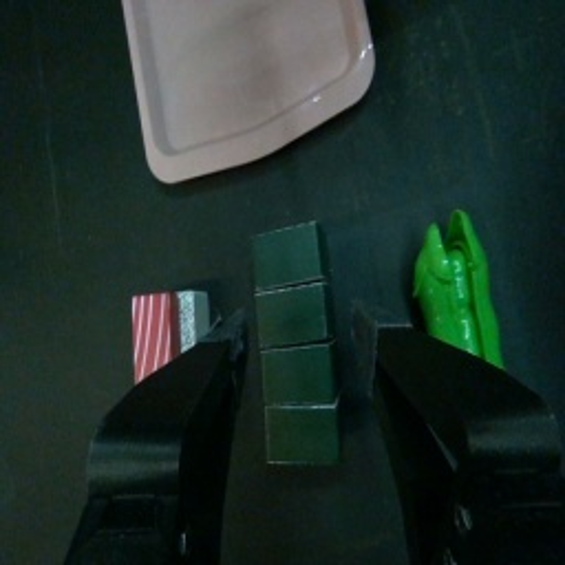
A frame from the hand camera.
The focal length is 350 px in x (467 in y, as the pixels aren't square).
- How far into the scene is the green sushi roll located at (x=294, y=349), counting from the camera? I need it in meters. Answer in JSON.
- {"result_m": 0.172}
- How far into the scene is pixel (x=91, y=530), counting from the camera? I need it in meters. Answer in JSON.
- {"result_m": 0.069}
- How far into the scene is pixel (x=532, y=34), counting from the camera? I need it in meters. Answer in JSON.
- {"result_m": 0.186}
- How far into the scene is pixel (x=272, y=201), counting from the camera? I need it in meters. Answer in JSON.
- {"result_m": 0.211}
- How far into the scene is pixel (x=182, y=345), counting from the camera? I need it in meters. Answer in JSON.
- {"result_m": 0.199}
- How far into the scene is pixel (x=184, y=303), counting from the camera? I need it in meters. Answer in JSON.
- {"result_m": 0.200}
